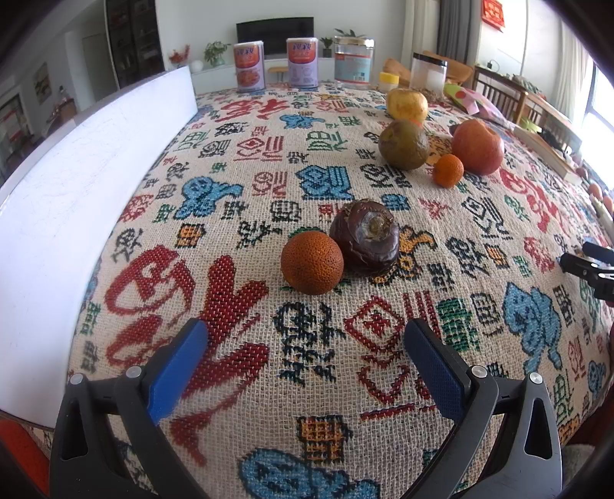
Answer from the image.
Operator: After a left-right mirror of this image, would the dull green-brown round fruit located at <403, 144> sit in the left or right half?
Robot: left
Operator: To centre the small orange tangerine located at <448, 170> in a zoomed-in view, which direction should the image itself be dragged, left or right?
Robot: left
